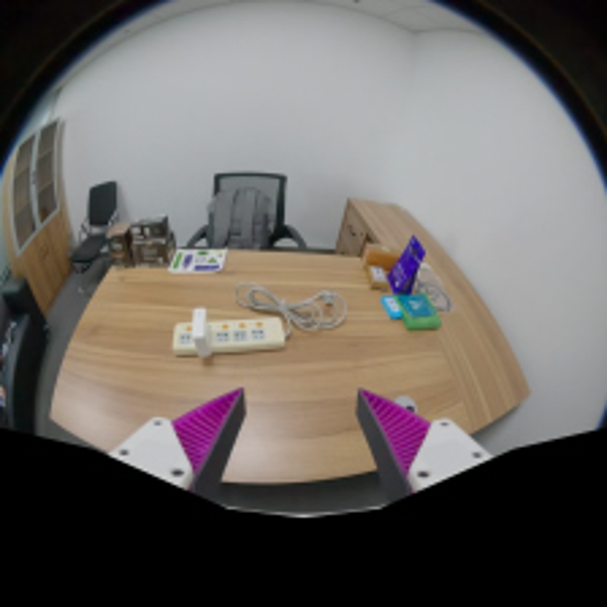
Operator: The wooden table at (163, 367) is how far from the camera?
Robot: Roughly 46.2 centimeters from the viewpoint.
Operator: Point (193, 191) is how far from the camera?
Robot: Roughly 156.0 centimeters from the viewpoint.
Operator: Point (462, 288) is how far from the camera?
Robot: Roughly 90.6 centimeters from the viewpoint.
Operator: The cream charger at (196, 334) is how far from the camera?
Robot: Roughly 41.7 centimeters from the viewpoint.
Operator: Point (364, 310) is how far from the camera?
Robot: Roughly 70.3 centimeters from the viewpoint.
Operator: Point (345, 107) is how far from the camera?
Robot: Roughly 125.2 centimeters from the viewpoint.
